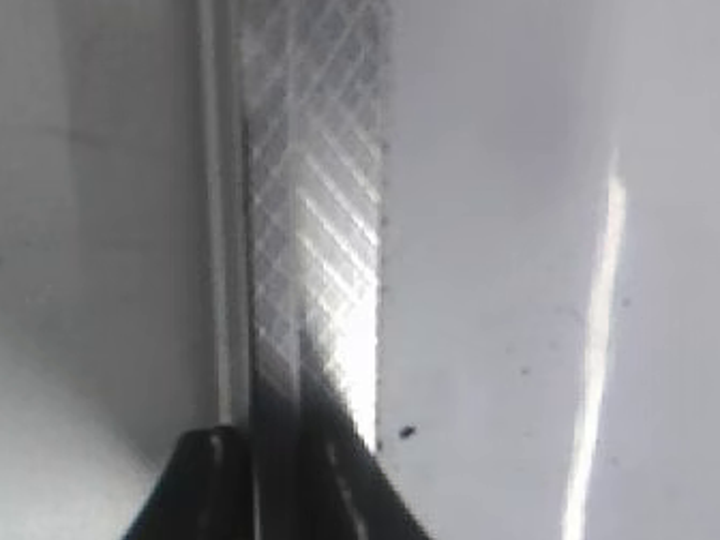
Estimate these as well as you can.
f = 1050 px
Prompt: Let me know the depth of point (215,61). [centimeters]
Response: 12.3

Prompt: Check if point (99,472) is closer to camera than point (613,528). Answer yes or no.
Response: Yes.

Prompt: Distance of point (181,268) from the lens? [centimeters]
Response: 13.3

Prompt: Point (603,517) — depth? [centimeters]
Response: 17.4

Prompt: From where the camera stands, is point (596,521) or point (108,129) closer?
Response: point (108,129)

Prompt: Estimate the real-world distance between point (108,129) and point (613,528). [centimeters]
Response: 10.5

